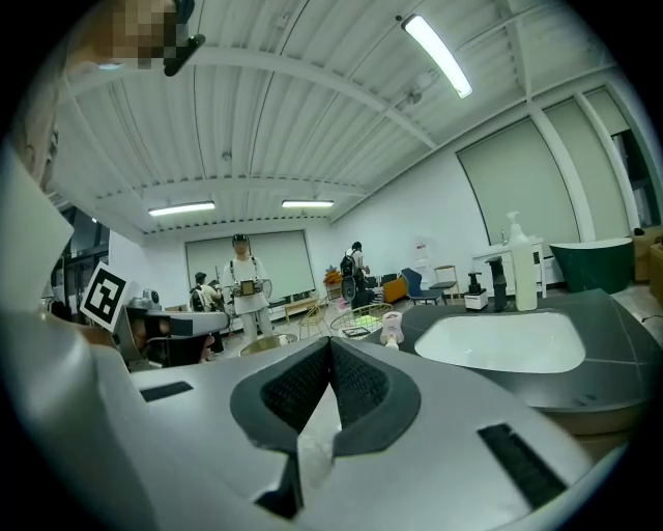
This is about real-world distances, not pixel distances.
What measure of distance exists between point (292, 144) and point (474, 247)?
11.068 ft

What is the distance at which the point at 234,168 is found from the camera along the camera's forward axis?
2042mm

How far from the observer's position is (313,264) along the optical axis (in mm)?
4917

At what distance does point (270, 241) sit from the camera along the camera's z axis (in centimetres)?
443.7

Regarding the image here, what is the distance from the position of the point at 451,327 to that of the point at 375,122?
260.4cm

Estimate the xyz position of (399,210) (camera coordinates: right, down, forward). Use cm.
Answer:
(153.3, -114.5, 327.1)

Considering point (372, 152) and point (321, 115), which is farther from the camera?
point (372, 152)

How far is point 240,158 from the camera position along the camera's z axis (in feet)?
6.286

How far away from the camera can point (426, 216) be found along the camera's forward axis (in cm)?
278.6

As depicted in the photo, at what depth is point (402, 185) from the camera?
3109 millimetres

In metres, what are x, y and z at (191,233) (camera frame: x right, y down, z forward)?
(-3.722, -0.717, 3.307)

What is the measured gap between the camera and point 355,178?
3321mm

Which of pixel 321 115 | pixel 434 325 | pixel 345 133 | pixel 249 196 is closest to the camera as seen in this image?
pixel 434 325

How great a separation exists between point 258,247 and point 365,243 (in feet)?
9.952

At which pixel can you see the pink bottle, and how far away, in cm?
(392, 328), 47.1 cm

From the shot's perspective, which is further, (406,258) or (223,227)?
(223,227)

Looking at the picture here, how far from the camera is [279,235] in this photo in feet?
14.978

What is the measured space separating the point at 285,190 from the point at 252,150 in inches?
40.45
